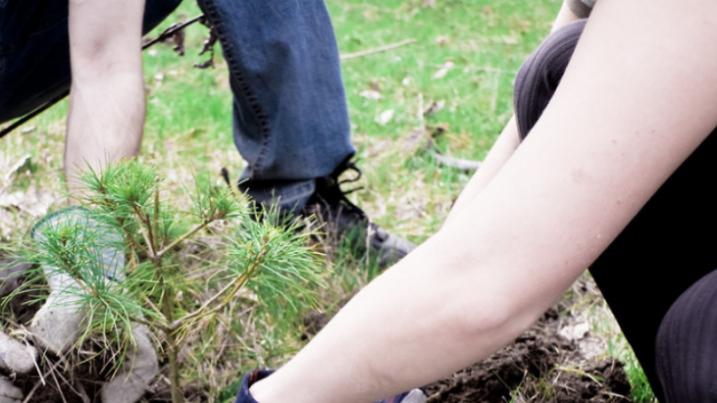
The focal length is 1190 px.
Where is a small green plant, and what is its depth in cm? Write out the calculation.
Pixel: (175, 263)
Edges: (25, 245), (319, 283)
Size in the image = sqrt((319 - 25)**2 + (283 - 245)**2) = 296 px
Physical size ~ 28.4 cm
Distance = focal length * physical size / size in the image = 1190 * 28.4 / 296 = 114.2 cm
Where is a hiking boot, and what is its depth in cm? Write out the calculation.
Pixel: (334, 215)
Edges: (242, 181), (411, 250)
Size in the image = sqrt((411 - 242)**2 + (250 - 181)**2) = 183 px
Physical size ~ 24.8 cm
Distance = focal length * physical size / size in the image = 1190 * 24.8 / 183 = 161.3 cm
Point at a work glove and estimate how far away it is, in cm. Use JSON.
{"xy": [73, 313], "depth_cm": 115.7}
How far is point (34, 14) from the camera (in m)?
1.47
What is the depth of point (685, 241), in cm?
111.1
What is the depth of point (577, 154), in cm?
86.8
